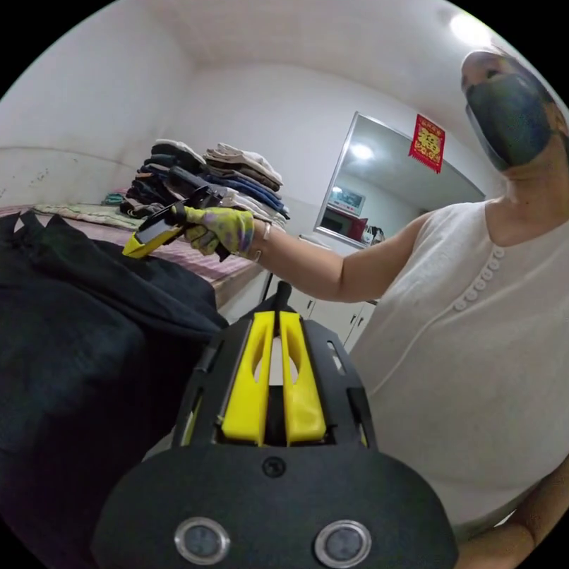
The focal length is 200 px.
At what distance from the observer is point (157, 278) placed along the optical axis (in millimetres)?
219

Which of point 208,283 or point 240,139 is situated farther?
point 240,139

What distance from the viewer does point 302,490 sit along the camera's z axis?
0.109ft

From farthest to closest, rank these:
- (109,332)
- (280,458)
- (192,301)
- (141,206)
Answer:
(141,206)
(192,301)
(109,332)
(280,458)

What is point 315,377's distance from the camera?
0.076m

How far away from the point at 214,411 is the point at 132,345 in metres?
0.130

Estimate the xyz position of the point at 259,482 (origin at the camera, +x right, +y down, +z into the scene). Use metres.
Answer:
(-0.007, 0.051, 0.035)

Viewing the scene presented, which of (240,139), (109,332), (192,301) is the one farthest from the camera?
(240,139)

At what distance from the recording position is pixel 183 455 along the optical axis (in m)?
0.039

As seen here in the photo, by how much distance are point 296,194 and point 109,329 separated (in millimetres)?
1908

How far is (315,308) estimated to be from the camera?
1621 mm

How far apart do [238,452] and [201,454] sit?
0.037ft

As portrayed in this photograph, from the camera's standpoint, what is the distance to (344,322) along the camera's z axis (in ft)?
5.188

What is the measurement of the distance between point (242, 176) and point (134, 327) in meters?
0.722

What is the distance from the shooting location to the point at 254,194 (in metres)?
0.788

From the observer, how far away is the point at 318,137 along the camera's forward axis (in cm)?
166.0

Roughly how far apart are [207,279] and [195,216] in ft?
0.380

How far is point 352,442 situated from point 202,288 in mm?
272

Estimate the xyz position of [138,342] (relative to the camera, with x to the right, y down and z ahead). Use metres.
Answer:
(-0.129, 0.046, 0.142)

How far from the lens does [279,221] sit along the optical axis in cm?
123.3

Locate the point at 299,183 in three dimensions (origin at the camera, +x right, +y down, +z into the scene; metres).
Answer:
(0.143, -0.956, 1.777)

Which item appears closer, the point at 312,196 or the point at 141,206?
the point at 141,206

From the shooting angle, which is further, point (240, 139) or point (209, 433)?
point (240, 139)
